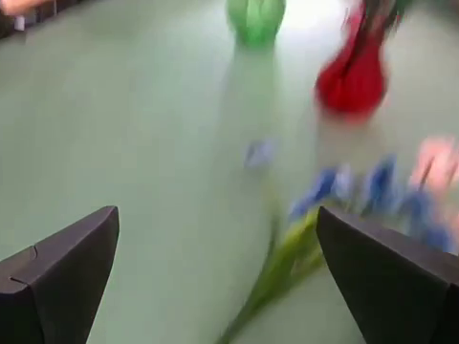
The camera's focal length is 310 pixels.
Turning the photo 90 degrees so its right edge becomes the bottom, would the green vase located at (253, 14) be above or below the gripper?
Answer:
below
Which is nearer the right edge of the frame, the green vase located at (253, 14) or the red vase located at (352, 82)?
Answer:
the red vase
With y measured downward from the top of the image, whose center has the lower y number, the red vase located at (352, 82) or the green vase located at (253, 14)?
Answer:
the green vase
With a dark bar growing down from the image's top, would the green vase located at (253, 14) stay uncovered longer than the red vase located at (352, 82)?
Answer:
no
